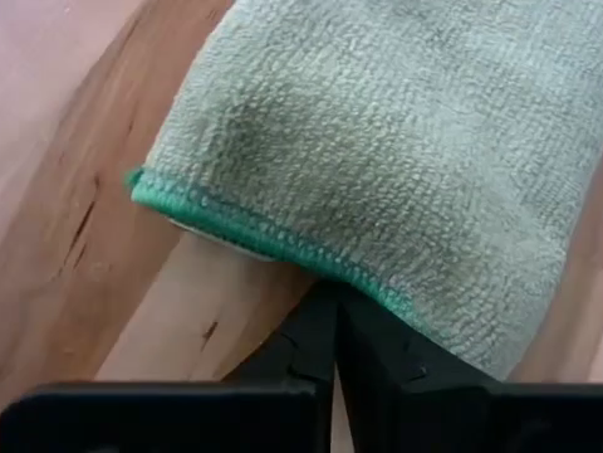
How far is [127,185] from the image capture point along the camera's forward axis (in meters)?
0.100

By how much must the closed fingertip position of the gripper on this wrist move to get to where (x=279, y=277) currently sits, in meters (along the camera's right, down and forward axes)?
(-0.016, -0.007, -0.005)

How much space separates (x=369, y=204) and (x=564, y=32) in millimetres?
81

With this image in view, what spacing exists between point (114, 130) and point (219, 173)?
33 mm

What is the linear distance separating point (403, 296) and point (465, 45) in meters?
0.070

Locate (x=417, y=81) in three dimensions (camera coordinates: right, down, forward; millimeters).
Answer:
(30, -37, 104)

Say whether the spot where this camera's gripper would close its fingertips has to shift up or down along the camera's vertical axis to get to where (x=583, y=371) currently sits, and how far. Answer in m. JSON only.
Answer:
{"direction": "down", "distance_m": 0.022}

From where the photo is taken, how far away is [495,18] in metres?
0.113

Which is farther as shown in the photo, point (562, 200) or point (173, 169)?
point (562, 200)

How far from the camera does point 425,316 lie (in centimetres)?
9.8

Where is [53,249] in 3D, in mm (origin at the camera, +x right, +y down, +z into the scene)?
(-59, 6, 96)

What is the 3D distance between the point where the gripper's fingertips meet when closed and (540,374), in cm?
6.2

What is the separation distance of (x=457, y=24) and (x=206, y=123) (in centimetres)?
7.4

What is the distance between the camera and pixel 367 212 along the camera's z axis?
0.312 feet

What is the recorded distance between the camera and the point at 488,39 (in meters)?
0.112

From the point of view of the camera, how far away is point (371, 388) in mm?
70

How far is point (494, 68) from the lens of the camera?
0.112 m

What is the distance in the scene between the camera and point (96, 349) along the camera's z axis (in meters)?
0.095

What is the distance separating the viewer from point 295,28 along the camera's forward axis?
0.095m

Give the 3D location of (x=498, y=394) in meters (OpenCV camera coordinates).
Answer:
(0.017, 0.015, 0.035)

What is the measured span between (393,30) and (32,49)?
0.298 feet

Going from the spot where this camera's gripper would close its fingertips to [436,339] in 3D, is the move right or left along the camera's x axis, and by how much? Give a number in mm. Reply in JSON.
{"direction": "right", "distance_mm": 22}

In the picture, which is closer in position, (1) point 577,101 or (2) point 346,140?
(2) point 346,140
